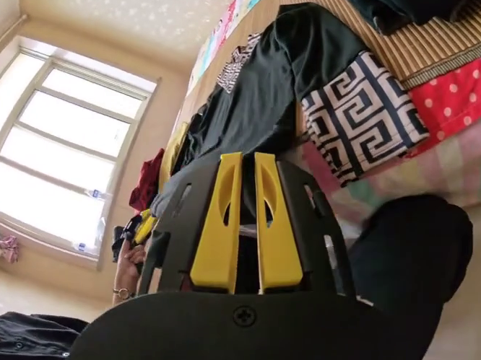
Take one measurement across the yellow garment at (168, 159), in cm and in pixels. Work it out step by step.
True span ≈ 35.9 cm
Endpoints: (158, 185), (183, 122)
Apparent span = √((183 − 158)² + (185 − 122)²) = 68 px
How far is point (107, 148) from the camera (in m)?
1.94
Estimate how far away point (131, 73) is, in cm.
211.8
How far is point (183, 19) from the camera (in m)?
1.82
